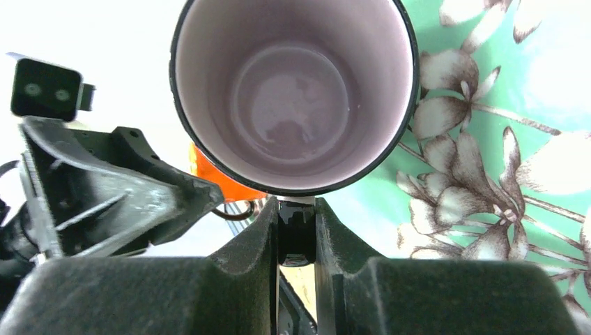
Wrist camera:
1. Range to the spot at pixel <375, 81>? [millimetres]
133 mm
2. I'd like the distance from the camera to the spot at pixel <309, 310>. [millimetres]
317 mm
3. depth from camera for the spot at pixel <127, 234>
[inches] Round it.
7 in
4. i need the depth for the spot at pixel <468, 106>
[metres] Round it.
0.12 m
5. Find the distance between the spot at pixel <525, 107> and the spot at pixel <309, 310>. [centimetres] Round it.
28 cm
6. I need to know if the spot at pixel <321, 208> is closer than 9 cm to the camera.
No
